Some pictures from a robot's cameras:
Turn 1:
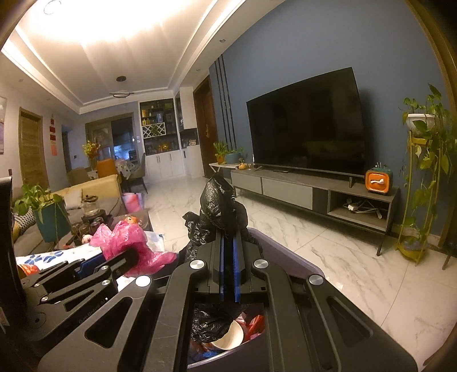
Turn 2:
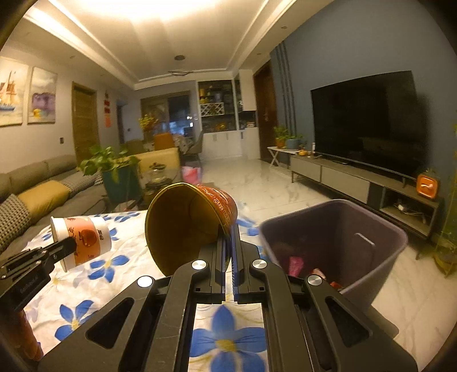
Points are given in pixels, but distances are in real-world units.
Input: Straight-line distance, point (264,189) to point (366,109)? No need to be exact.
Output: 1.6 metres
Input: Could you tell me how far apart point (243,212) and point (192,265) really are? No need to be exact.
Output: 0.4 metres
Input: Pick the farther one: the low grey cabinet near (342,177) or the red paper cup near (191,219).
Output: the low grey cabinet
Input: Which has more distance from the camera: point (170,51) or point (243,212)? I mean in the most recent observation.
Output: point (170,51)
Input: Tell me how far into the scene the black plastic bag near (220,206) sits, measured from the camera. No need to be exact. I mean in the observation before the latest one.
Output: 0.1 metres
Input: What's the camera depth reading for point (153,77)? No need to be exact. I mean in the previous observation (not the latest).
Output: 3.3 metres
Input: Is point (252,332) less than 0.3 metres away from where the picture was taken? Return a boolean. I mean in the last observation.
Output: true
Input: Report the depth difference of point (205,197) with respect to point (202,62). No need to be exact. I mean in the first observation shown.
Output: -2.6 metres
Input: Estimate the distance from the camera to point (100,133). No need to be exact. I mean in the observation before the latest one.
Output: 3.9 metres
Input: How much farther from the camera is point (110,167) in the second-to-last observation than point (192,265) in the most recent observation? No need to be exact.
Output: 2.5 metres
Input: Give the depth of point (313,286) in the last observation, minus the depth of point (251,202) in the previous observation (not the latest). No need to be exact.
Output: -2.1 metres
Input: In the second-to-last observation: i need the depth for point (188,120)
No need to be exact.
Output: 4.3 metres
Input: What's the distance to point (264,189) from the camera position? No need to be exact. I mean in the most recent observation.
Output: 2.3 metres
